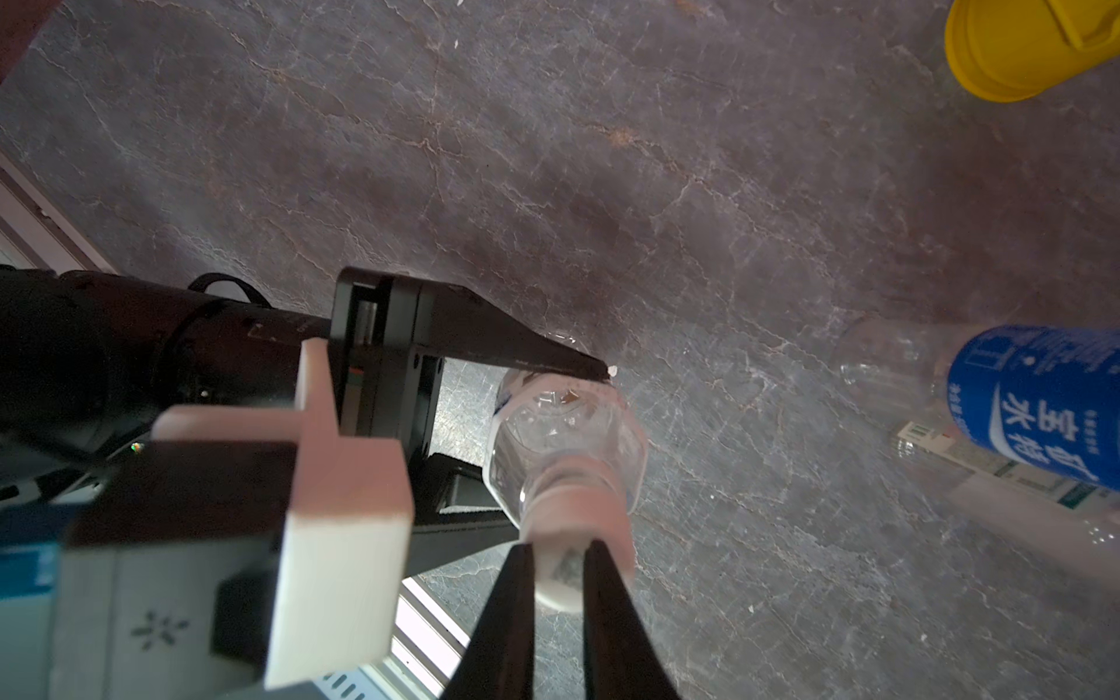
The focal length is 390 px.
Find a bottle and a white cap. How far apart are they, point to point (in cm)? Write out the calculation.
Bottle: pixel (546, 494), depth ≈ 10.2 cm
White cap: pixel (577, 514), depth ≈ 9.4 cm
Difference across the image ≈ 0.8 cm
Depth difference = 10.2 - 9.4 = 0.8 cm
Distance = sqrt(difference across the image^2 + depth difference^2) = sqrt(0.8^2 + 0.8^2) = 1.1 cm
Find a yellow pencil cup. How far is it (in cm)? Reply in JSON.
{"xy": [1017, 45], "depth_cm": 24.8}
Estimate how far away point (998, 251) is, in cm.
29.6
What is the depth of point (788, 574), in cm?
32.3
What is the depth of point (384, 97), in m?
0.307
